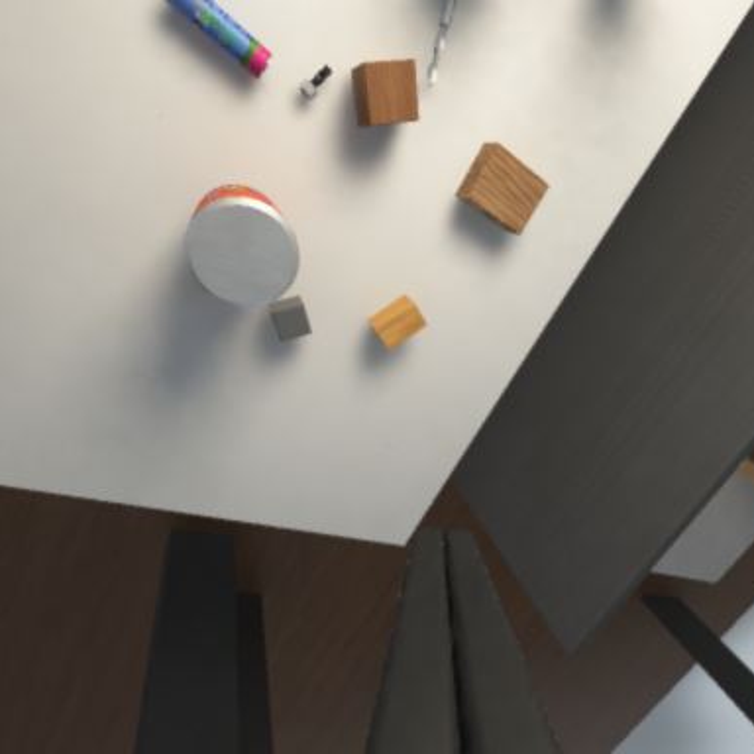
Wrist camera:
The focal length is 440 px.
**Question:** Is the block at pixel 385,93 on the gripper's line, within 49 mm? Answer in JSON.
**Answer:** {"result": false}

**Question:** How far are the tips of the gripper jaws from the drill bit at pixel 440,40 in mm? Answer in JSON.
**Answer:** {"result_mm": 412}

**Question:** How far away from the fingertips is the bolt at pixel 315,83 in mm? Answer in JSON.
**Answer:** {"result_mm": 371}

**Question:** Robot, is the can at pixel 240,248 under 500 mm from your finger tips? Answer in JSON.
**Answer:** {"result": true}

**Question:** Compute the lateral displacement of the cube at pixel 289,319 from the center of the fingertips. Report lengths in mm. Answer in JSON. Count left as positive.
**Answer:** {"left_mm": 123}

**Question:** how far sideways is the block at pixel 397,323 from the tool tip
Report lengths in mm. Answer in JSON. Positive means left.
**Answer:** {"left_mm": 25}

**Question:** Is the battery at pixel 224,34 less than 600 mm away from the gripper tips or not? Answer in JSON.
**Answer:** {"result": true}

